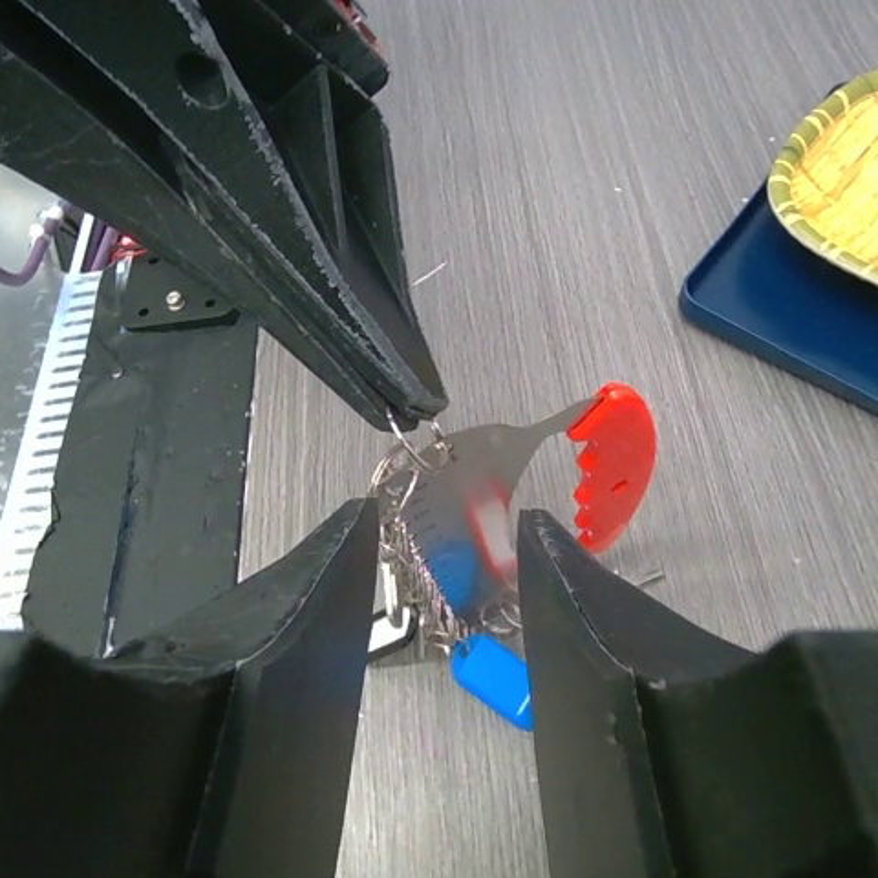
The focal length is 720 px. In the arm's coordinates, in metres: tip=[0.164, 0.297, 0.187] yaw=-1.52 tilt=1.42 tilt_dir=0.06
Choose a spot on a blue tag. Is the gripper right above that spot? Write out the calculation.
Blue tag: at (494, 681)
Where the gripper would land: (482, 679)
Gap right in the picture ~ 0.004 m
Gap up in the picture ~ -0.001 m
Picture right, in the arm's axes = (cos(yaw), sin(yaw)) = (cos(-1.52), sin(-1.52)) = (0.051, -0.999)
Picture up, in the arm's axes = (-sin(yaw), cos(yaw)) = (0.999, 0.051)
Move = gap right * picture right + gap up * picture up = 0.004 * (0.051, -0.999) + (-0.001) * (0.999, 0.051) = (-0.001, -0.004) m
Goal = tip + move = (0.164, 0.297) + (-0.001, -0.004) = (0.163, 0.293) m
Length of the move = sqrt((-0.001)**2 + (-0.004)**2) = 0.004 m
Lined up (within 0.02 m)? 0.004 < 0.02, so yes
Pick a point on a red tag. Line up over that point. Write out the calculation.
Red tag: at (615, 467)
Where the gripper would land: (482, 679)
Gap right in the picture ~ 0.045 m
Gap up in the picture ~ 0.043 m
Picture right, in the arm's axes = (cos(yaw), sin(yaw)) = (cos(-1.52), sin(-1.52)) = (0.051, -0.999)
Picture up, in the arm's axes = (-sin(yaw), cos(yaw)) = (0.999, 0.051)
Move = gap right * picture right + gap up * picture up = 0.045 * (0.051, -0.999) + 0.043 * (0.999, 0.051) = (0.045, -0.043) m
Goal = tip + move = (0.164, 0.297) + (0.045, -0.043) = (0.209, 0.254) m
Length of the move = sqrt(0.045**2 + (-0.043)**2) = 0.062 m
Lined up before moving (within 0.02 m)? 0.062 >= 0.02, so no
